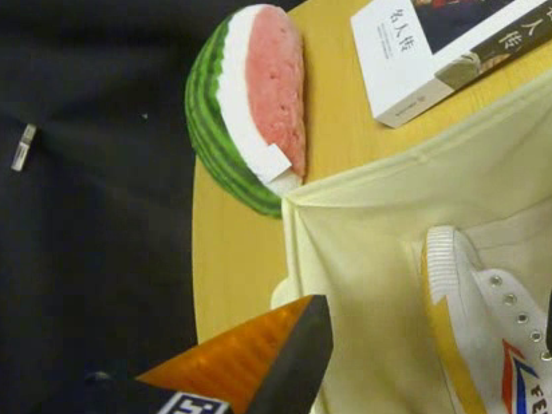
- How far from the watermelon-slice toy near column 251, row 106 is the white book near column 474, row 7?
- Approx. 251 mm.
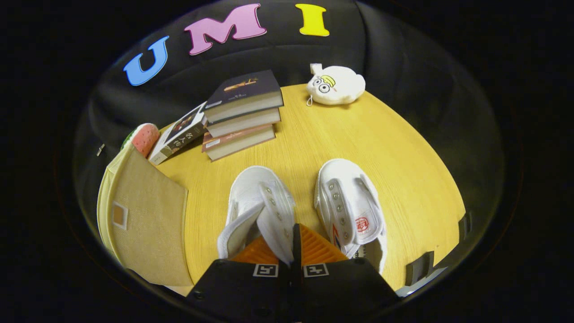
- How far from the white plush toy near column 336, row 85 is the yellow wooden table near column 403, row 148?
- Approx. 256 mm.
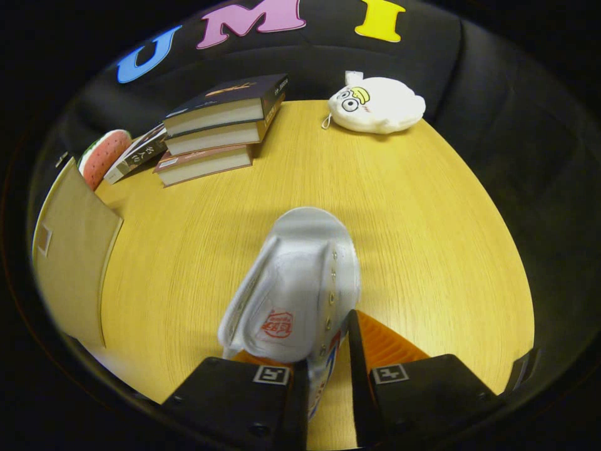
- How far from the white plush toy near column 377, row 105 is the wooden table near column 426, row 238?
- Approx. 268 mm.
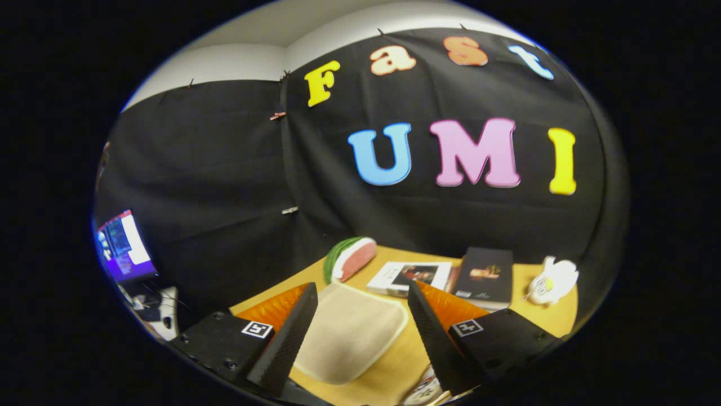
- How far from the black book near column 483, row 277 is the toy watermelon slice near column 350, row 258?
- Approx. 466 mm.
